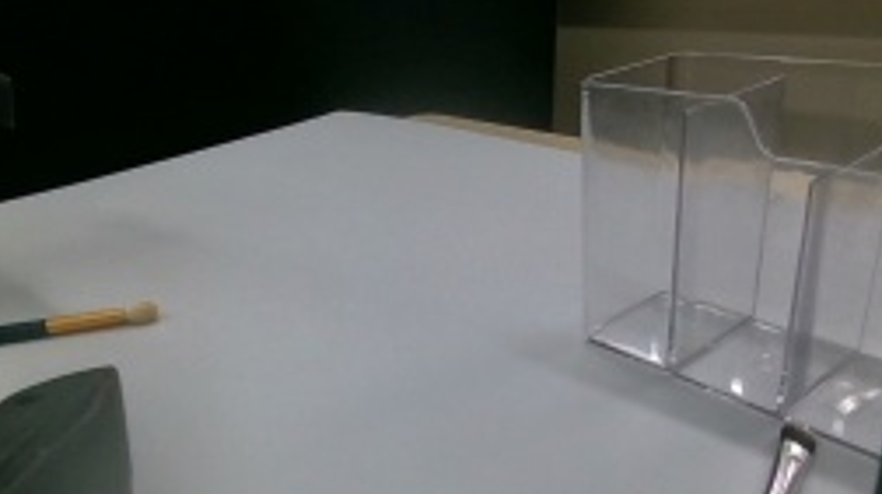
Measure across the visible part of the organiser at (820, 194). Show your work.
Actual span ≈ 11.8 cm
Opposite edges: (813, 429), (836, 62)
Apparent span = √((836 - 813)² + (429 - 62)²) = 368 px
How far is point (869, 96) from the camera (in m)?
0.24
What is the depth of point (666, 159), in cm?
24.0
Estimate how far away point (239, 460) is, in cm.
25.2
